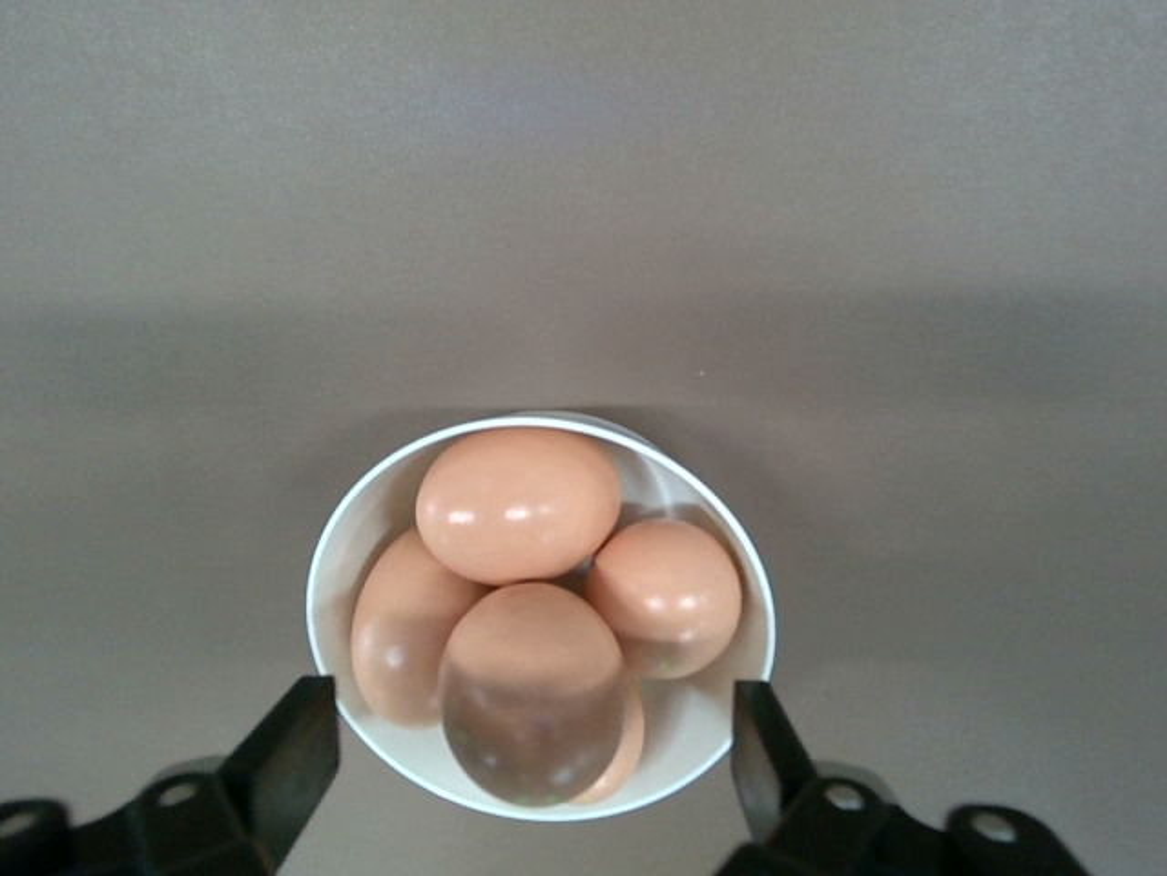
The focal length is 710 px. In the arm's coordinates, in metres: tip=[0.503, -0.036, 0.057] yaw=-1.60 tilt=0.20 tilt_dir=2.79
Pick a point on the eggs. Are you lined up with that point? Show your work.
Eggs: at (531, 701)
Going straight down, the gripper lands at: (541, 697)
Gap right in the picture ≈ 0.000 m
Gap up in the picture ≈ 0.008 m
Picture right, in the arm's axes = (cos(yaw), sin(yaw)) = (cos(-1.60), sin(-1.60)) = (-0.029, -1.000)
Picture up, in the arm's axes = (-sin(yaw), cos(yaw)) = (1.000, -0.029)
Move = gap right × picture right + gap up × picture up = 0.000 × (-0.029, -1.000) + 0.008 × (1.000, -0.029) = (0.008, 0.000) m
New position = tip + move = (0.503, -0.036) + (0.008, 0.000) = (0.511, -0.036) m
Distance to move = √(0.008² + 0.000²) = 0.008 m
Lined up (within 0.02 m)? 0.008 < 0.02, so yes
